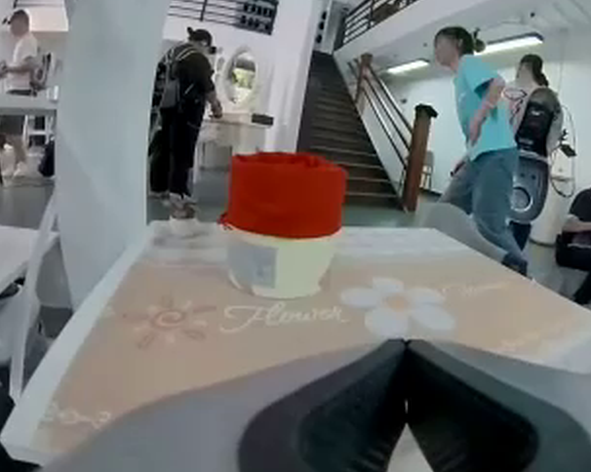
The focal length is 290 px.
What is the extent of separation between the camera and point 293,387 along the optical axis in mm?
84

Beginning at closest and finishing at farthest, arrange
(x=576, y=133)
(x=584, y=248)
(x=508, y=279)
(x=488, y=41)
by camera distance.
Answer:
(x=508, y=279) → (x=584, y=248) → (x=576, y=133) → (x=488, y=41)

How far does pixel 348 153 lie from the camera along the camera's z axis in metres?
3.89

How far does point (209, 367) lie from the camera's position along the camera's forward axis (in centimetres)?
31.3

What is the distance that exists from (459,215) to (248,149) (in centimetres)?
229.2

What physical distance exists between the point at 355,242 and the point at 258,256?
0.33 m

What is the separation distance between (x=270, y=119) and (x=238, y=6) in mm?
4045

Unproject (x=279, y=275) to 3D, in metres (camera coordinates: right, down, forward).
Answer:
(-0.023, 0.058, 0.443)

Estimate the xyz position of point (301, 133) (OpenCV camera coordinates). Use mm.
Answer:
(25, -995, 2831)

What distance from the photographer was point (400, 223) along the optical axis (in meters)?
2.95

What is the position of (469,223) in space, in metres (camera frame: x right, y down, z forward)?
(0.776, -0.045, 1.174)

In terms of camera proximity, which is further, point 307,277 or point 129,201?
point 129,201

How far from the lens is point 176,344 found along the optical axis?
342 mm

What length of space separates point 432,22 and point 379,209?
8.086 ft

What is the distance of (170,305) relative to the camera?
0.41 m

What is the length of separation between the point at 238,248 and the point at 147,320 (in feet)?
0.51

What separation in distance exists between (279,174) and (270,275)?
14.7 centimetres

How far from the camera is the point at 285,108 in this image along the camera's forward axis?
2.99m

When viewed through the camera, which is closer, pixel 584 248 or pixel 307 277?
pixel 307 277

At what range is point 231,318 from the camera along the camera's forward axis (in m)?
0.40

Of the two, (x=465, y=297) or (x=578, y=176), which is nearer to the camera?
(x=465, y=297)

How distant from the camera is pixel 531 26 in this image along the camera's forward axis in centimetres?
216.7

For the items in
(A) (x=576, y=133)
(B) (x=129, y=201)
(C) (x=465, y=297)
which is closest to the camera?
(C) (x=465, y=297)
